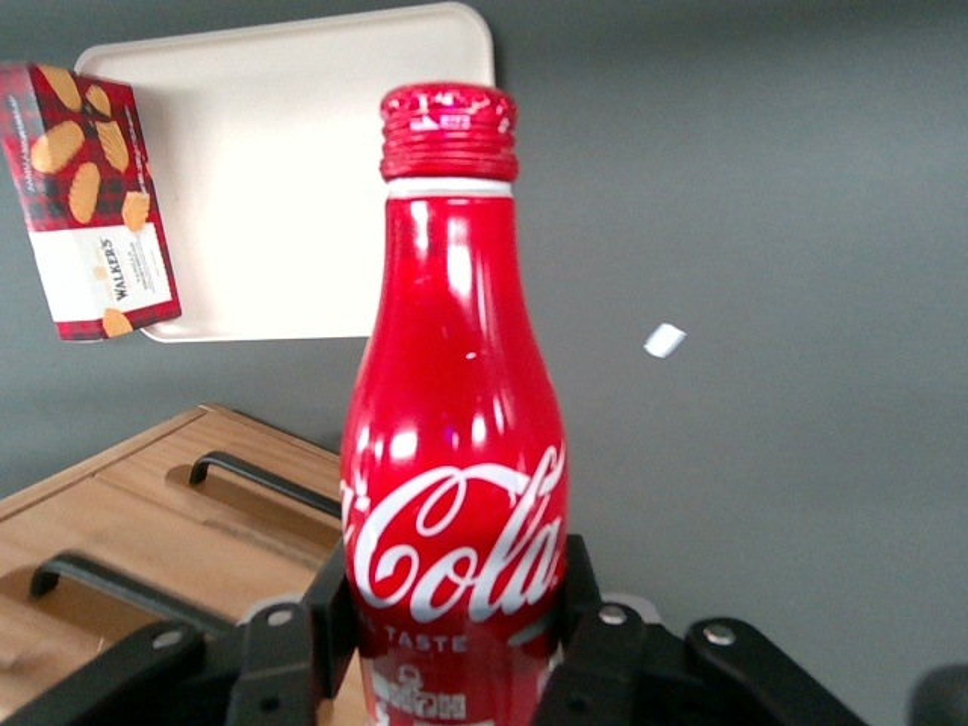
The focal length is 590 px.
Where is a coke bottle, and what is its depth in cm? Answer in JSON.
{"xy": [456, 469], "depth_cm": 10.6}
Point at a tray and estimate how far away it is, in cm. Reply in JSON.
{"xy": [260, 117], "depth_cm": 50.9}
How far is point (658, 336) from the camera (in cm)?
50.8
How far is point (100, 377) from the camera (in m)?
0.609
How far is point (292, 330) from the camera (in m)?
0.560
